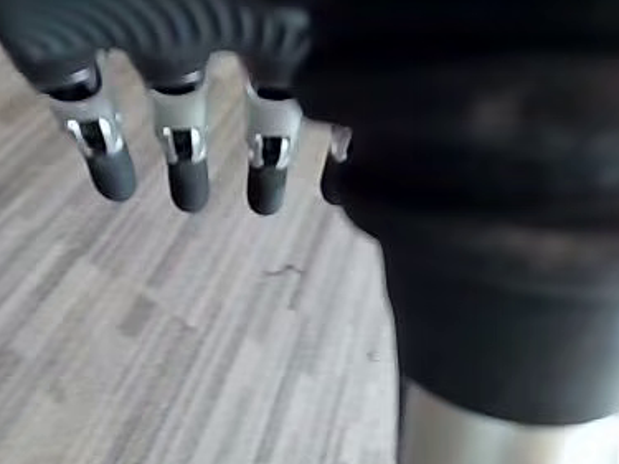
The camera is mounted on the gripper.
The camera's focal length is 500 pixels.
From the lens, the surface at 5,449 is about 493 mm away.
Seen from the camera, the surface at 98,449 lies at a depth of 546 mm.
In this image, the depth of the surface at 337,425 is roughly 766 mm.
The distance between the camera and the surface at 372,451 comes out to 778 mm.
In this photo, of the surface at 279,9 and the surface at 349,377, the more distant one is the surface at 349,377.
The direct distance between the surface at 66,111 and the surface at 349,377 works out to 768 mm.
